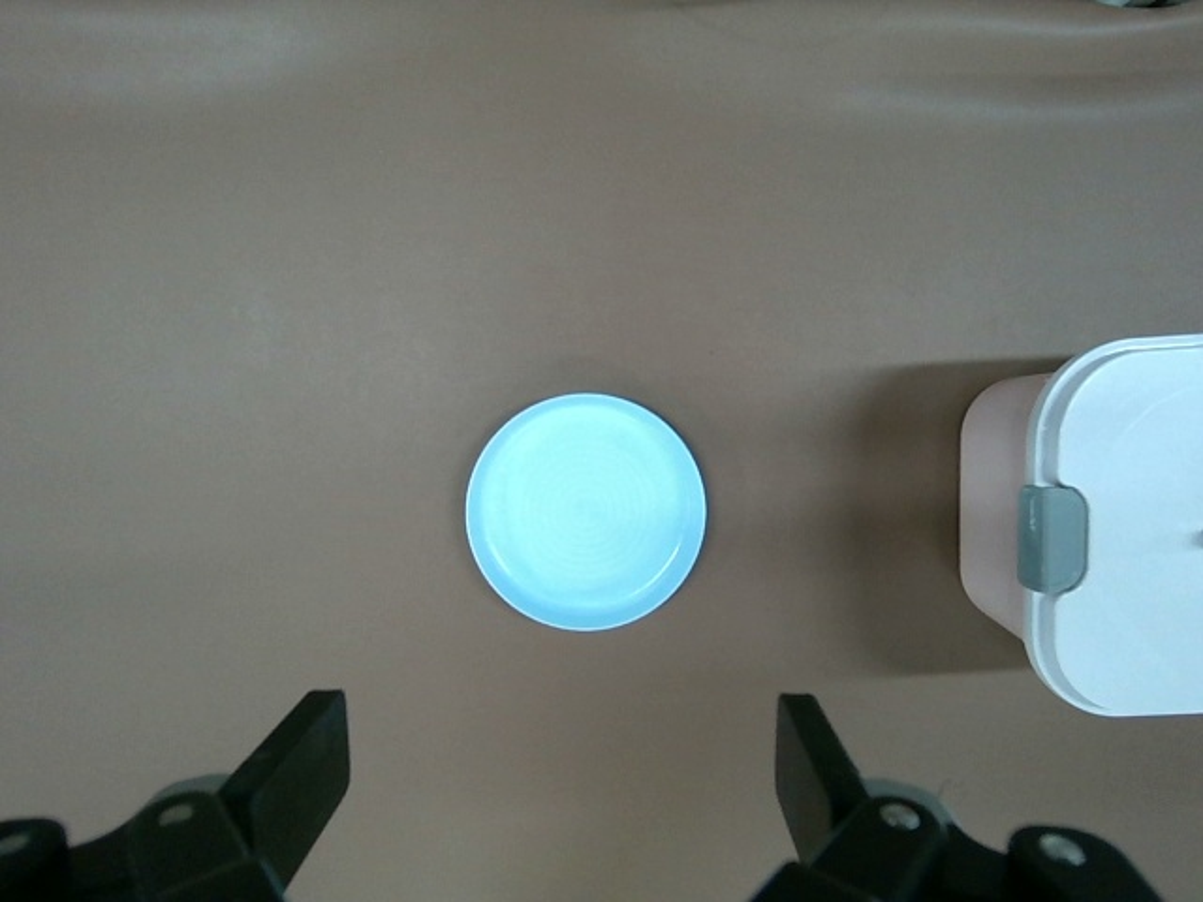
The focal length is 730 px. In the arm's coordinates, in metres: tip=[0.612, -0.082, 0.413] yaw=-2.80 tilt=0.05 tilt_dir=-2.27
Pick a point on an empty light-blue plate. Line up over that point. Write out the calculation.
Empty light-blue plate: at (585, 510)
Going straight down, the gripper lands at: (572, 505)
Gap right in the picture ≈ 0.010 m
Gap up in the picture ≈ -0.004 m
Picture right, in the arm's axes = (cos(yaw), sin(yaw)) = (cos(-2.80), sin(-2.80)) = (-0.942, -0.335)
Picture up, in the arm's axes = (-sin(yaw), cos(yaw)) = (0.335, -0.942)
Move = gap right * picture right + gap up * picture up = 0.010 * (-0.942, -0.335) + (-0.004) * (0.335, -0.942) = (-0.011, 0.000) m
New position = tip + move = (0.612, -0.082) + (-0.011, 0.000) = (0.601, -0.082) m
Distance to move = sqrt((-0.011)^2 + 0.000^2) = 0.011 m
Already lined up (within 0.02 m)? 0.011 < 0.02, so yes
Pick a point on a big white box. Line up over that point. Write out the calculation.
Big white box: at (1128, 527)
Going straight down, the gripper lands at: (572, 505)
Gap right in the picture ≈ 0.339 m
Gap up in the picture ≈ -0.003 m
Picture right, in the arm's axes = (cos(yaw), sin(yaw)) = (cos(-2.80), sin(-2.80)) = (-0.942, -0.335)
Picture up, in the arm's axes = (-sin(yaw), cos(yaw)) = (0.335, -0.942)
Move = gap right * picture right + gap up * picture up = 0.339 * (-0.942, -0.335) + (-0.003) * (0.335, -0.942) = (-0.320, -0.111) m
New position = tip + move = (0.612, -0.082) + (-0.320, -0.111) = (0.292, -0.193) m
Distance to move = sqrt((-0.320)^2 + (-0.111)^2) = 0.339 m
Already lined up (within 0.02 m)? 0.339 >= 0.02, so no
